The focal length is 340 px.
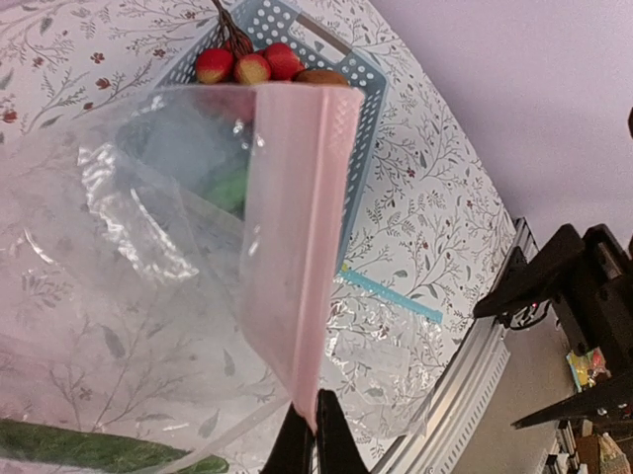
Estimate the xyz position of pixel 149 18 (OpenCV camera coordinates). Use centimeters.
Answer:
(-20.7, -27.1, 33.3)

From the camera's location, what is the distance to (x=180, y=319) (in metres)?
0.272

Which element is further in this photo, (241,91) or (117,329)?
(241,91)

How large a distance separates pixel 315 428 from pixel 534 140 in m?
0.752

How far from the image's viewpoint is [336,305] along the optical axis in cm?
36.2

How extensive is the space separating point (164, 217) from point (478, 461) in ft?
1.885

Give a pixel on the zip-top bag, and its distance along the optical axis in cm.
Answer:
[129, 227], 26.3 cm

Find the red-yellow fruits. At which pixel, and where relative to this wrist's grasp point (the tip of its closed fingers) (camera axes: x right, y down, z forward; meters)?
[247, 63], offset (-0.063, -0.212, 0.196)

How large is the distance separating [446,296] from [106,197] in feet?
1.486

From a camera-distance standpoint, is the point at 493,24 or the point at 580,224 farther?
the point at 580,224

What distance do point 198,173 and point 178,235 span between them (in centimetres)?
6.4

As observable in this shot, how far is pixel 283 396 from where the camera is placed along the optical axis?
0.299 metres

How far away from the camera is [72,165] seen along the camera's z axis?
0.816ft

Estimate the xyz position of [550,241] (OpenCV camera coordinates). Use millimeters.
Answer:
(139, 5, 165)

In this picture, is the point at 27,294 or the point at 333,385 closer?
the point at 27,294

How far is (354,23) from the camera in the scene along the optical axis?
564 mm

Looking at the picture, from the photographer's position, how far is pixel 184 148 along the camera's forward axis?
0.303 m

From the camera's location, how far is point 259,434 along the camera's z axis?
27.5 cm

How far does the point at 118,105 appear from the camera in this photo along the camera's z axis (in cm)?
27.9
